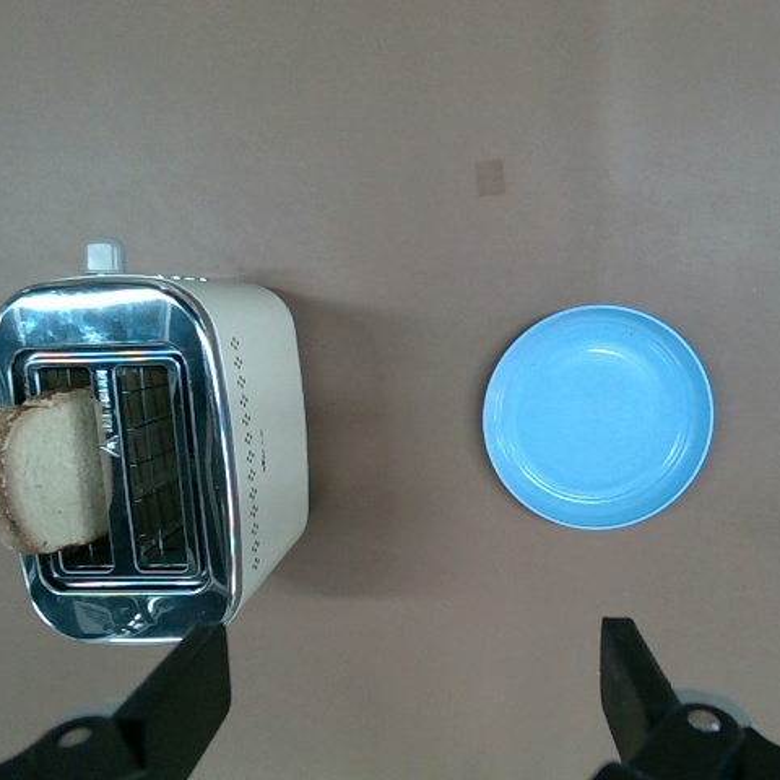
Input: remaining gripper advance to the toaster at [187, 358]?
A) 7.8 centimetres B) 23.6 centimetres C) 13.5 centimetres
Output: B)
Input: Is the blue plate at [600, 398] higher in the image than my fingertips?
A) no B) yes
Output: B)
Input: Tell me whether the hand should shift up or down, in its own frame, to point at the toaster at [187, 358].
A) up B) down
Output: A)
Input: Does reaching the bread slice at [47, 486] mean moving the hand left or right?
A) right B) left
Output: B)
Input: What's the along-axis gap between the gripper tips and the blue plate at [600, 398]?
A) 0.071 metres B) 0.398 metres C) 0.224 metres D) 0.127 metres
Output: B)
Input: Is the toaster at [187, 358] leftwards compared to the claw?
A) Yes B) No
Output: A)
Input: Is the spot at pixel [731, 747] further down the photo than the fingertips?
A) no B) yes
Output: B)
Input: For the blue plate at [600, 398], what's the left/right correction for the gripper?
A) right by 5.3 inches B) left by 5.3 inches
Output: A)
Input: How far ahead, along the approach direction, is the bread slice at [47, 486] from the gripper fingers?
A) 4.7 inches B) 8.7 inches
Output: B)
